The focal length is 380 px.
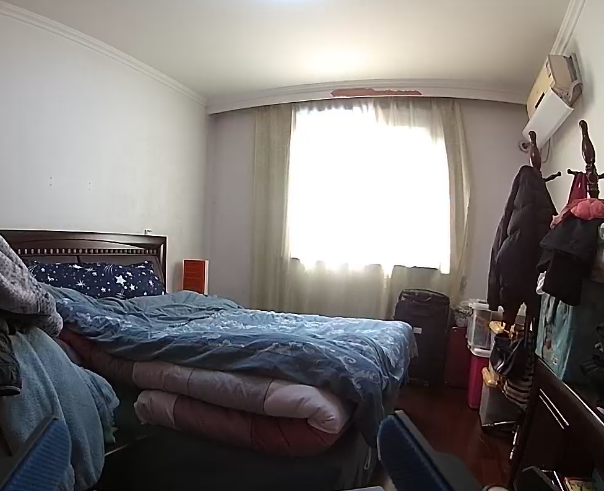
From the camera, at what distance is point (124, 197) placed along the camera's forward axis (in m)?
2.737

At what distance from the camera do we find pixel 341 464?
72.6 centimetres

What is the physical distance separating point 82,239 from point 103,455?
77.48 inches

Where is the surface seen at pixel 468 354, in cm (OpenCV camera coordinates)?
(133.4, 77.8, 268.9)

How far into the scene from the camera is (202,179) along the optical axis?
12.280 ft

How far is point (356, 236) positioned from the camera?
335.1cm

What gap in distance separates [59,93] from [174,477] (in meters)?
2.483

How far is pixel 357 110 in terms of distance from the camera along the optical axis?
3.397 m

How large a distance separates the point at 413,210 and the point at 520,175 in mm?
1493

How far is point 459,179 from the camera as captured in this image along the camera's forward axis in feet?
10.124

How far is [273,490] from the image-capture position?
71.7 centimetres

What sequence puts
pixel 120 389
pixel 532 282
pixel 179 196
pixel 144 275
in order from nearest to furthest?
1. pixel 120 389
2. pixel 532 282
3. pixel 144 275
4. pixel 179 196

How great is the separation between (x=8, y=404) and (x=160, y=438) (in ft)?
1.430

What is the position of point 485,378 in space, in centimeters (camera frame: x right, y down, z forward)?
(118.4, 75.6, 208.5)

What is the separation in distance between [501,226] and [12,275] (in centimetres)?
196.7

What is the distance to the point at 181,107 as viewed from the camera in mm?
3426

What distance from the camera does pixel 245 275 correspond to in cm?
362.9

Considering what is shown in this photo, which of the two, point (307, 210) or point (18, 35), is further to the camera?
point (307, 210)

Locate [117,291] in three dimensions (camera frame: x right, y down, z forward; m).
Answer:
(-1.129, 0.262, 2.130)

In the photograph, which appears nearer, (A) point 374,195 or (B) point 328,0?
(B) point 328,0

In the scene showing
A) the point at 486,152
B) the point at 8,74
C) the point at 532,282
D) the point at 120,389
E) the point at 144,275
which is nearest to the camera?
the point at 120,389

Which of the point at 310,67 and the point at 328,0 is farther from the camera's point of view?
the point at 310,67

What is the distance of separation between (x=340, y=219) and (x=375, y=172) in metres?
0.535
